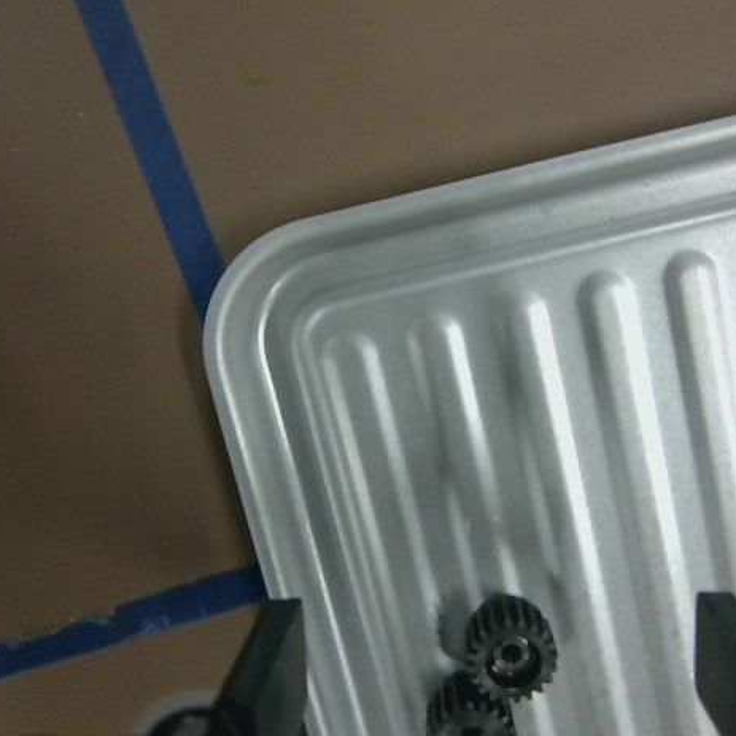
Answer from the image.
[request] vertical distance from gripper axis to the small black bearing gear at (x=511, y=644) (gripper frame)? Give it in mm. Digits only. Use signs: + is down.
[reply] 13
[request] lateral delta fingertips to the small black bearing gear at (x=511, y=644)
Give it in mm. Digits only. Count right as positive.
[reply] 5
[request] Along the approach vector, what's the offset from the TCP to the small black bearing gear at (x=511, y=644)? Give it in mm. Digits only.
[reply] 14
